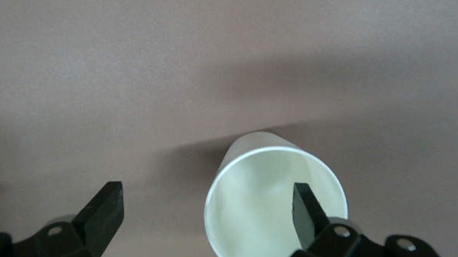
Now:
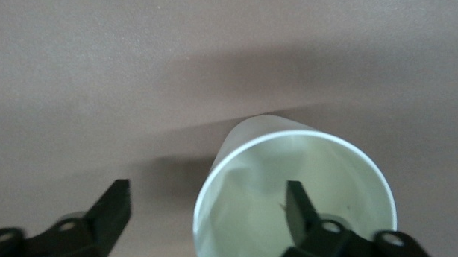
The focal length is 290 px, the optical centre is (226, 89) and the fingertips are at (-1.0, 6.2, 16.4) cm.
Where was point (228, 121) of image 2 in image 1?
[229, 136]
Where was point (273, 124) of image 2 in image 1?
[266, 140]
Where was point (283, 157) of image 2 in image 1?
[274, 167]
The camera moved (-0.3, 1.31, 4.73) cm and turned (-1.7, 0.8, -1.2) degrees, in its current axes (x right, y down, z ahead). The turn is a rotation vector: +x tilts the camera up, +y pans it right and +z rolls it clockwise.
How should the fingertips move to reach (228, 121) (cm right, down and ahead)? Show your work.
Same point in image 1: (229, 136)
Lens distortion: small
Without the rotation = (229, 136) rotated by (1.7, -0.8, 1.2) degrees = (224, 127)
Shift in y = 127 − 121 = 6 px, too small to triangulate
Estimated depth ≈ 18.8 cm
Right of the camera = (x − centre x) × depth / focal length = (228 − 226) × 18.8 / 290 = 0.1 cm
Down from the camera = (y − centre y) × depth / focal length = (121 − 89) × 18.8 / 290 = 2.1 cm
Offset = (right, down, depth) − fingertips = (0.1, 2.1, 18.8) − (-1.0, 6.2, 16.4) = (1.1, -4.1, 2.4) cm
Would closing now pinch that exact spot? no
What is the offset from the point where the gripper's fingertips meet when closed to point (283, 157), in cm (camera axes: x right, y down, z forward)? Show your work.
Same point in image 1: (274, 167)
Lens distortion: small
Without the rotation = (274, 167) rotated by (1.7, -0.8, 1.2) degrees = (268, 159)
Shift in x = 268 − 283 = -15 px
Pixels from centre = 268 − 226 = 42 px
Depth = (focal length × move right − pixels from centre × move ahead) / shift = (290 × (-0.3) − 42 × 4.73) / (-15) = (-87 − 198.66) / (-15) = -285.66 / (-15) = 19.0 cm
Right of the camera = (x − centre x) × depth / focal length = (283 − 226) × 19.0 / 290 = 3.7 cm
Down from the camera = (y − centre y) × depth / focal length = (157 − 89) × 19.0 / 290 = 4.5 cm
Offset = (right, down, depth) − fingertips = (3.7, 4.5, 19.0) − (-1.0, 6.2, 16.4) = (4.7, -1.7, 2.6) cm
Would closing now pinch that exact spot? no
